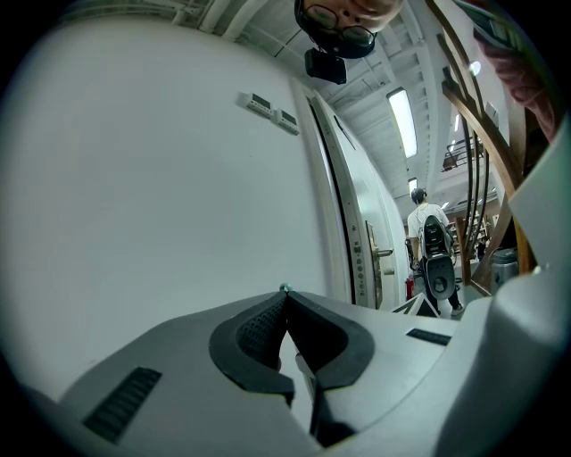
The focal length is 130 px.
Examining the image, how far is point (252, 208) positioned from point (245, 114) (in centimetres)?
26.8

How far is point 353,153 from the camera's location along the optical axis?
2.458ft

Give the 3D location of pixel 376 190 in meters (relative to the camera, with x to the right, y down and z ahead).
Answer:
(0.825, -0.332, 1.072)

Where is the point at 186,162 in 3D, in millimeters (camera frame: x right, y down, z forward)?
(-159, -105, 175)

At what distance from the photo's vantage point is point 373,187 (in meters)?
0.976

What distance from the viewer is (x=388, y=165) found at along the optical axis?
2.408 meters

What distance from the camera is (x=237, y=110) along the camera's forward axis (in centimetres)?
26.9

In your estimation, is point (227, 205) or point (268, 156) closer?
point (227, 205)

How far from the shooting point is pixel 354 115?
1.381 metres

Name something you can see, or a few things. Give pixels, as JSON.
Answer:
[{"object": "backpack", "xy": [433, 253]}]

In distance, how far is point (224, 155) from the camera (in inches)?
8.81

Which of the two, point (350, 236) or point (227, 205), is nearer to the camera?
point (227, 205)

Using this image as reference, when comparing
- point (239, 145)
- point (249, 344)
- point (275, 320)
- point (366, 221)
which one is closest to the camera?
point (249, 344)

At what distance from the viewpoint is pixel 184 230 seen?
0.158 m

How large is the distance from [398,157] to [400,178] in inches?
40.64

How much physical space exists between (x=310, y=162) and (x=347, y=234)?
0.303 m

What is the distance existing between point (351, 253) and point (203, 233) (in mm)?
476

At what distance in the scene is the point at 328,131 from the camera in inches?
22.48
